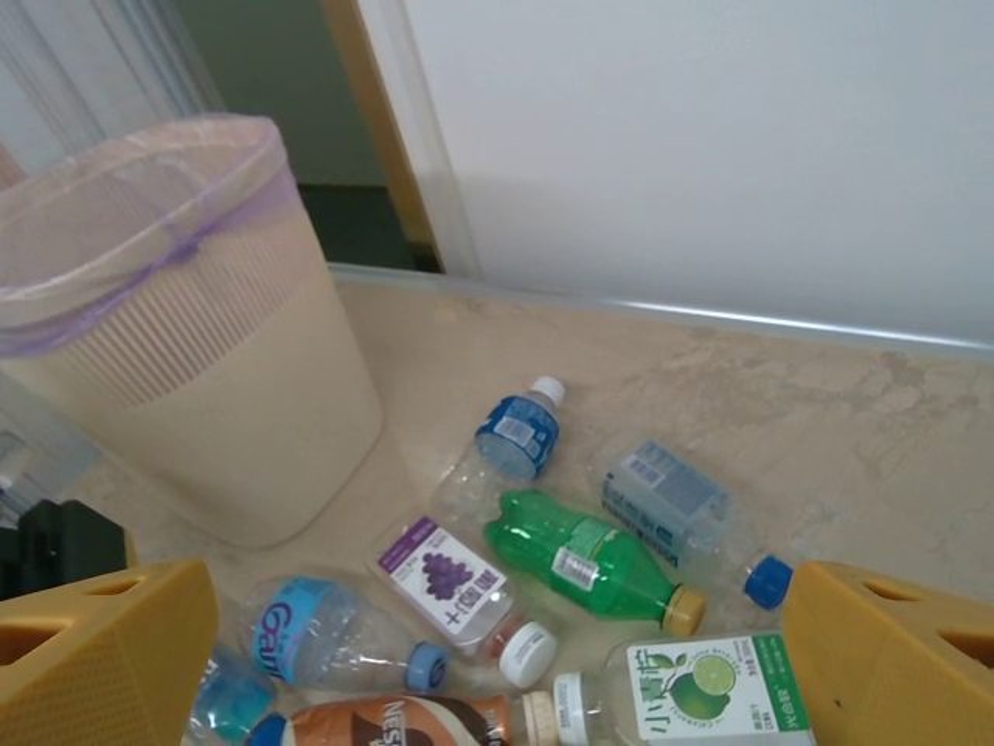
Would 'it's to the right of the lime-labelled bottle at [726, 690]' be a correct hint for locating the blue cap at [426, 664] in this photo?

no

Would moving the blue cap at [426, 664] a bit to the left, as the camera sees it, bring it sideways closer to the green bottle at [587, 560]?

no

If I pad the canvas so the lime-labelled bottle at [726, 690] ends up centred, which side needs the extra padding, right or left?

right

